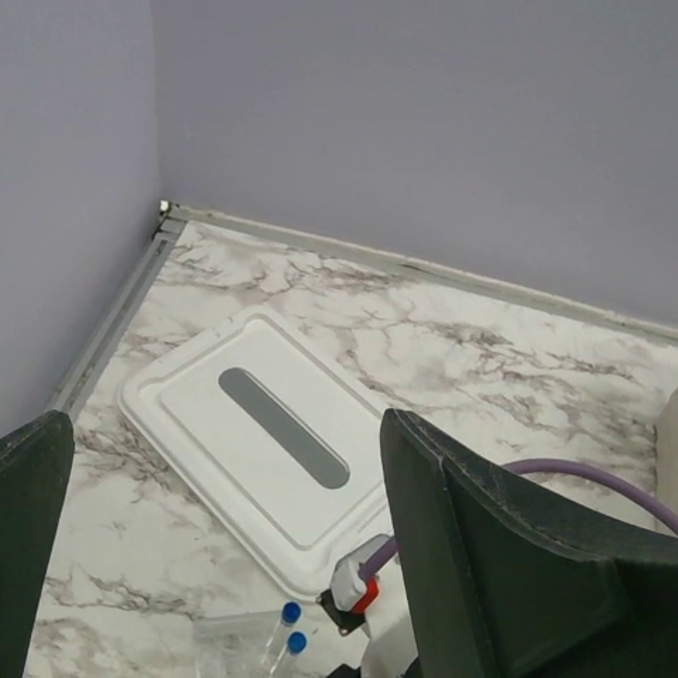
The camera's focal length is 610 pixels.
How far in front of the tool tip does the small blue cap at [297, 641] sit along the gripper's pointing direction, ignoring sideways offset?
Something like 33 mm.
How far do I need to slide sideways to line up with the small blue cap at [297, 641]?
Estimate: 33 mm to the right.
